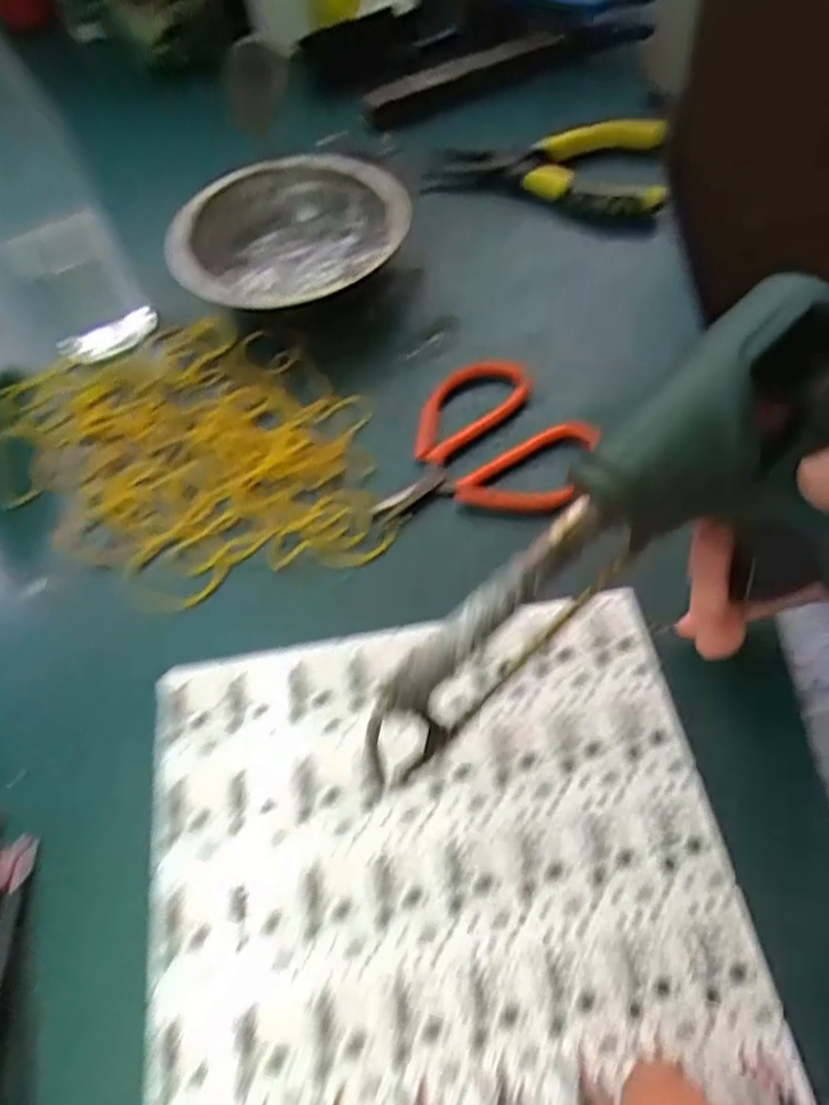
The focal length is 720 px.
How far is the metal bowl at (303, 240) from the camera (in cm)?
41.6
